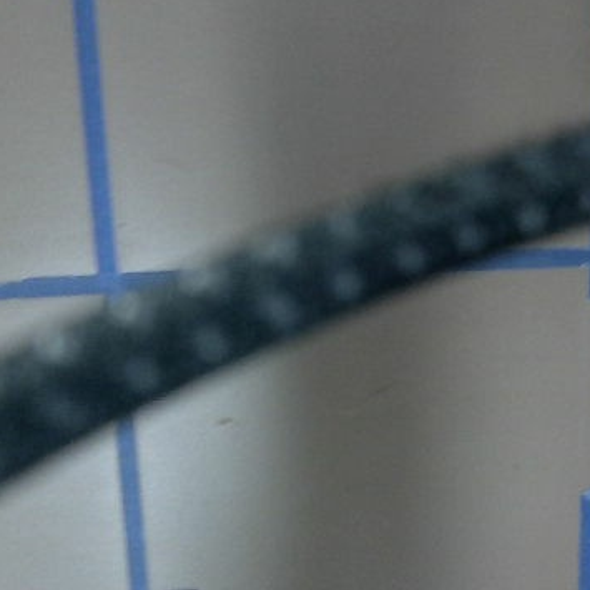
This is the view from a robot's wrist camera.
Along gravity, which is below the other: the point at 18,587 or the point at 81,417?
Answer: The point at 18,587
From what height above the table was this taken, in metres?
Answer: 0.381 m
